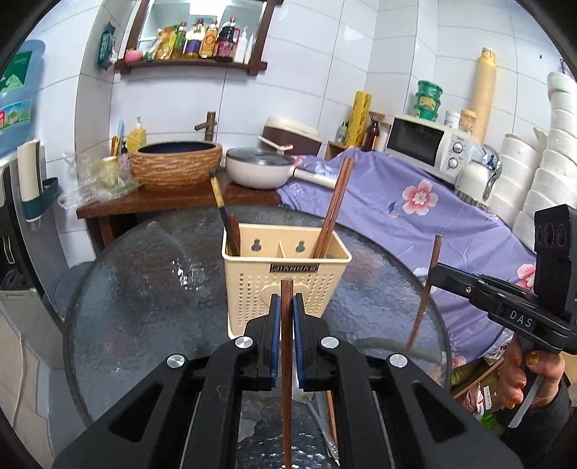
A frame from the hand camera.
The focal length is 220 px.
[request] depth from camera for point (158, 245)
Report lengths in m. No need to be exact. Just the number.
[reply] 0.45
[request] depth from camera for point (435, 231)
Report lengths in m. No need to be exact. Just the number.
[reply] 0.70
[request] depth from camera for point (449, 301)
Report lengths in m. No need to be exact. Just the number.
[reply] 0.58
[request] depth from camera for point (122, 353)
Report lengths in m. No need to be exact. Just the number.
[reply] 0.22
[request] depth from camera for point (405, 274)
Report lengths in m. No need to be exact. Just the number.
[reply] 0.52
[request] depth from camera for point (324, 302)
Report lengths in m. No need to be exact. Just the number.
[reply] 0.28
